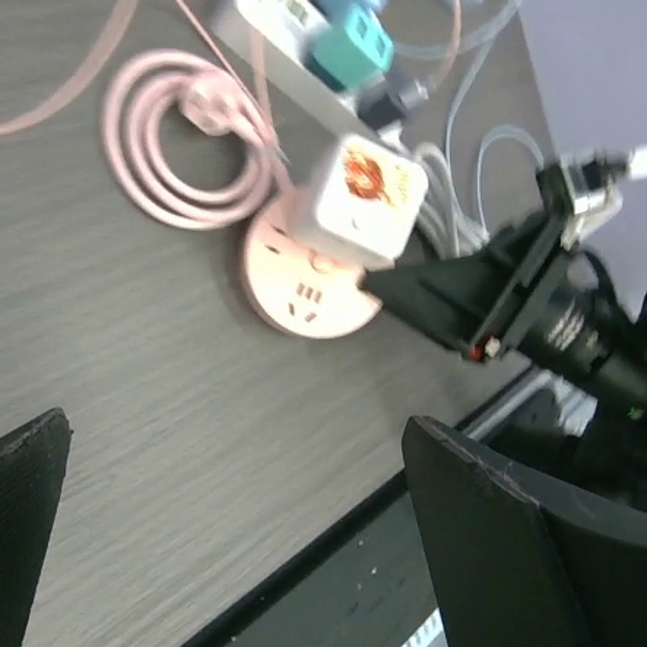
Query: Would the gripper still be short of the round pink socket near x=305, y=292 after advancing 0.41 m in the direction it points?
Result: Nope.
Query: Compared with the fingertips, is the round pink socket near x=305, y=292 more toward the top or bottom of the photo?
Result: Top.
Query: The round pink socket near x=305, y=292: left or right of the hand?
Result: Right.
